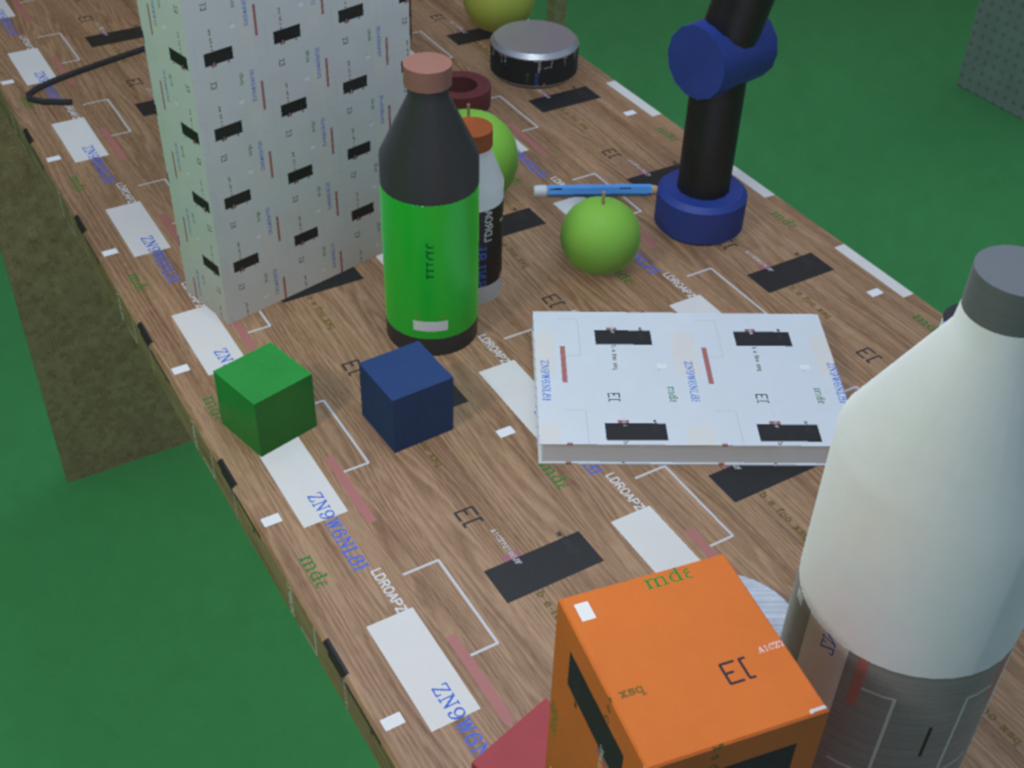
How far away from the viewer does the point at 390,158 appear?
0.769m

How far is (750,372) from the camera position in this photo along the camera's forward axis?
0.821 m

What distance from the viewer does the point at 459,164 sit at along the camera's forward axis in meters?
0.768

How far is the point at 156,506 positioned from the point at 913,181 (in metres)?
1.656

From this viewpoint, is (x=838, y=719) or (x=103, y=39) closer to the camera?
(x=838, y=719)

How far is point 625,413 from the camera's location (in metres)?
0.786

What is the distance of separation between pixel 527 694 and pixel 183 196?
41.9 cm

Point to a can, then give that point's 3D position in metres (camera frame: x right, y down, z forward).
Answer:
[534, 54], at (0.021, -0.306, 1.145)

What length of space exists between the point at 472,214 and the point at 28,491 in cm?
123.2

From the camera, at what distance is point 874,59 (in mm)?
2986

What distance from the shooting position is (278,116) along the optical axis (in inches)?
32.01

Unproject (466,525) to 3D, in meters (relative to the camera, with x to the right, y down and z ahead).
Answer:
(-0.027, 0.084, 0.731)

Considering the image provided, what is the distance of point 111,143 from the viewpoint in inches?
42.03

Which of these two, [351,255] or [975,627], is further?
[351,255]

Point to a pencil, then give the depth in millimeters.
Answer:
(593,190), 1014 millimeters

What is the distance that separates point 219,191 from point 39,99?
16.01 inches

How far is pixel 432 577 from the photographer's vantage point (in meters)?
0.700

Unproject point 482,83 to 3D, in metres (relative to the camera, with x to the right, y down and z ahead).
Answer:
(-0.027, -0.276, 1.132)

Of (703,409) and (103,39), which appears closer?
(703,409)
